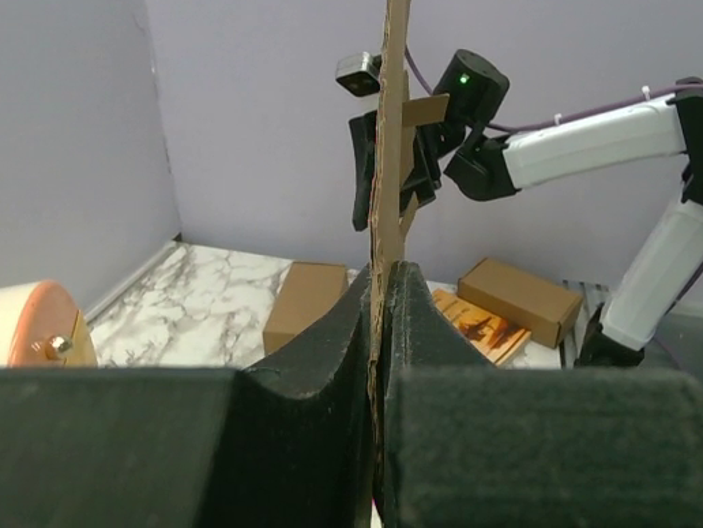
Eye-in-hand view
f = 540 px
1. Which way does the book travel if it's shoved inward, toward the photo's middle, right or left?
Left.
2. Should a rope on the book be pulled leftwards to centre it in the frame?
Yes.
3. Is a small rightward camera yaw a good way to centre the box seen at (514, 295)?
Yes.
